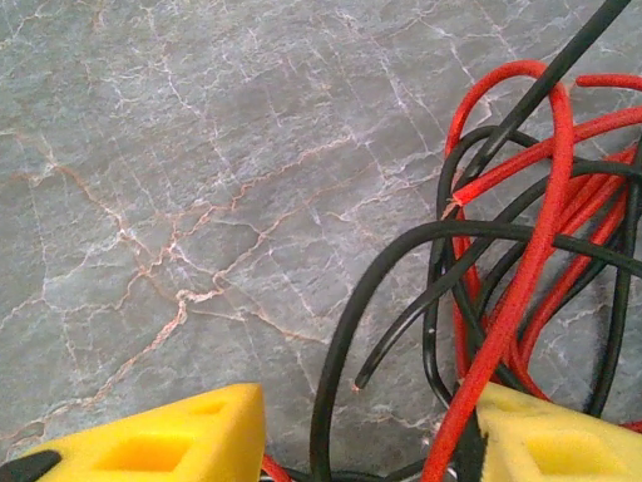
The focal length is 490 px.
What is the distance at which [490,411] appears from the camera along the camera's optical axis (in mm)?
77

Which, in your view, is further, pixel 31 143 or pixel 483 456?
pixel 31 143

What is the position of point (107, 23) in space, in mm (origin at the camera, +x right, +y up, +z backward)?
(-74, 75, -171)

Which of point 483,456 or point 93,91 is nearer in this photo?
point 483,456

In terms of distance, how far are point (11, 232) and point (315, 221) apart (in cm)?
9.9

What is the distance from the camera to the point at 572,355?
0.124 m

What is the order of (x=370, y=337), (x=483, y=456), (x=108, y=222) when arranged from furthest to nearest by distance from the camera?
1. (x=108, y=222)
2. (x=370, y=337)
3. (x=483, y=456)

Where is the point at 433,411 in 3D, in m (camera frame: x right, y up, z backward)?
(0.029, -0.044, -0.128)

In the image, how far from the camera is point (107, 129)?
16.3 centimetres

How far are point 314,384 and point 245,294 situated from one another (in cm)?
3.2

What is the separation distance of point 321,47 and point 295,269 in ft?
0.232

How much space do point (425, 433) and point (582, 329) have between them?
0.049 metres

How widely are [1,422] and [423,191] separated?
0.141 m

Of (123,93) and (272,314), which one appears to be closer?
(272,314)

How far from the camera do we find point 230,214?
0.150 metres

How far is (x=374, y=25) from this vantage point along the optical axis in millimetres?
152

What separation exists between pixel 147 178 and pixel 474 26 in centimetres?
11.2

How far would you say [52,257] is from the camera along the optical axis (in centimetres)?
15.8

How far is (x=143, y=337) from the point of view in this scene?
0.148 m

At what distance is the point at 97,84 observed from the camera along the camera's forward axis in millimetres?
167

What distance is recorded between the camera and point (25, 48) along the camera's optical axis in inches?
6.92

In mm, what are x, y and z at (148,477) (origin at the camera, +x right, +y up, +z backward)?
(-21, -29, -63)

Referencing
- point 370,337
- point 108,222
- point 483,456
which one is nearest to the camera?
point 483,456
